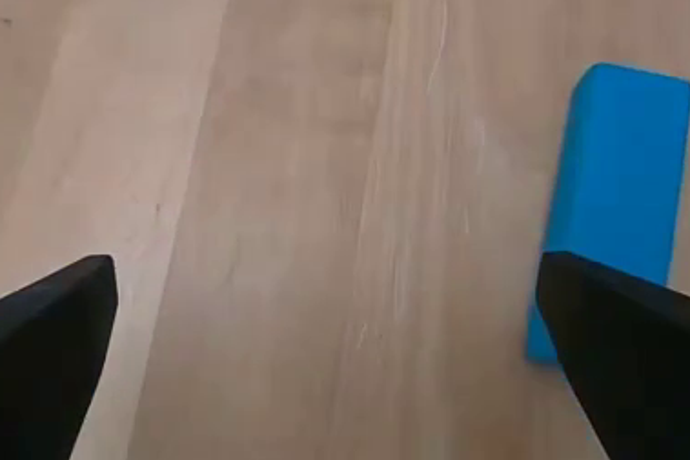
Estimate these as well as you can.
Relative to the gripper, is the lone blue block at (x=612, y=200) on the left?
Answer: Nope
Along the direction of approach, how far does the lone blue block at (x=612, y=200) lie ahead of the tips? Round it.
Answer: Approximately 3 cm
